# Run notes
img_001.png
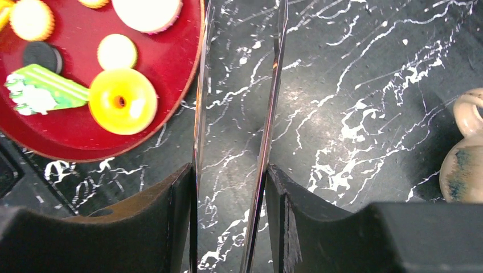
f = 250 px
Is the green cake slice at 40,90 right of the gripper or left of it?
left
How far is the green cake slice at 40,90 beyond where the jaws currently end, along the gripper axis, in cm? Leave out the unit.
12
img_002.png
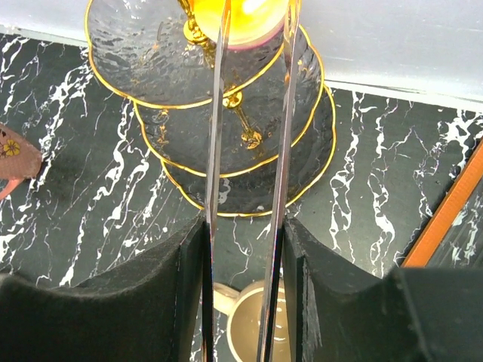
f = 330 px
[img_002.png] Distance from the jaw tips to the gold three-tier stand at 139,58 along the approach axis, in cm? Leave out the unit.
14
